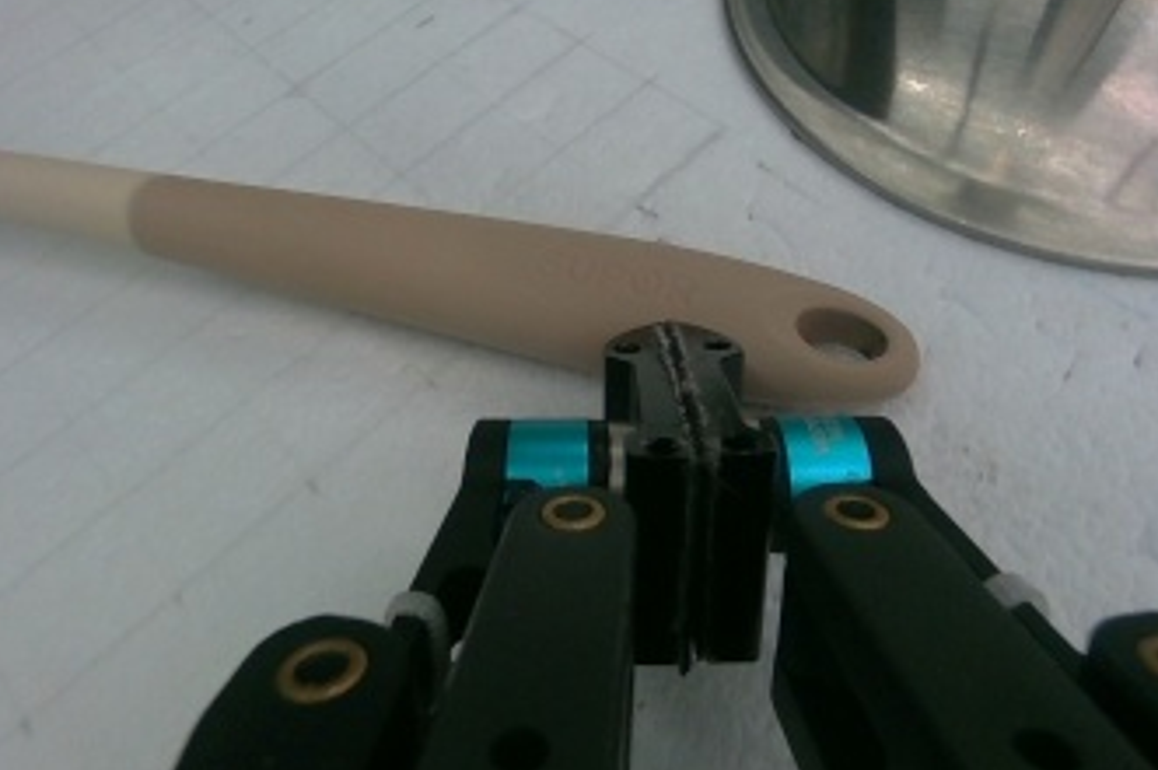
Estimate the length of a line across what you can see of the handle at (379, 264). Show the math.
True size ≈ 1.7 cm
Endpoints: (371, 313), (391, 203)
Size in pixels = sqrt((391 - 371)^2 + (313 - 203)^2) = 112 px
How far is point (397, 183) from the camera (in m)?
0.143
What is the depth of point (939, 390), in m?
0.110
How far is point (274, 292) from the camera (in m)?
0.133
